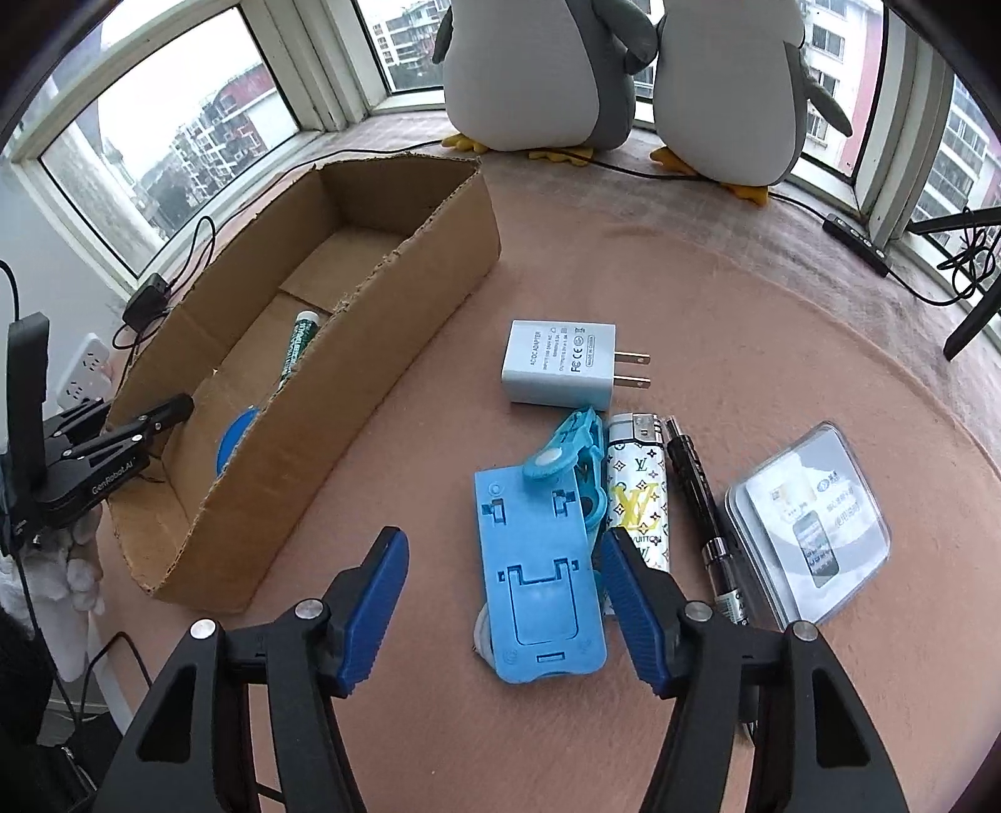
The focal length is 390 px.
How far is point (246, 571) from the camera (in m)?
0.14
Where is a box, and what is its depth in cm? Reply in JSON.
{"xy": [350, 349], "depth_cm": 14.6}
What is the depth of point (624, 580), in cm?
9.1
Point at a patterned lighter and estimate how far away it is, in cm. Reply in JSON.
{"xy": [639, 494], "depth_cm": 13.5}
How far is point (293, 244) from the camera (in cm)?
24.2
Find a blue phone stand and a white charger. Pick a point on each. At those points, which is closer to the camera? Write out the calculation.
Blue phone stand: pixel (537, 563), depth ≈ 12.5 cm
White charger: pixel (559, 361), depth ≈ 15.7 cm
Comparison: 12.5 < 15.7
Answer: blue phone stand
